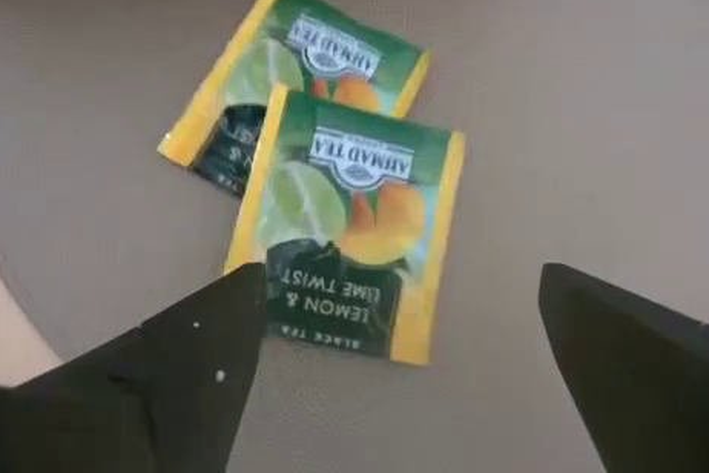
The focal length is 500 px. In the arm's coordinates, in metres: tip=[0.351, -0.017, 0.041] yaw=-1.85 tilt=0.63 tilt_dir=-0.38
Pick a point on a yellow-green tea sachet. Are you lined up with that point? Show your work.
Yellow-green tea sachet: at (342, 224)
Where the gripper would land if it went straight down: (384, 300)
Error right in the picture ≈ -0.013 m
Error up in the picture ≈ 0.022 m
Picture right, in the arm's axes = (cos(yaw), sin(yaw)) = (cos(-1.85), sin(-1.85)) = (-0.276, -0.961)
Picture up, in the arm's axes = (-sin(yaw), cos(yaw)) = (0.961, -0.276)
Move = error right · picture right + error up · picture up = -0.013 · (-0.276, -0.961) + 0.022 · (0.961, -0.276) = (0.025, 0.006) m
New position = tip + move = (0.351, -0.017) + (0.025, 0.006) = (0.376, -0.011) m
Distance to move = √(0.025² + 0.006²) = 0.026 m
Lined up (within 0.02 m)? 0.026 ≥ 0.02, so no
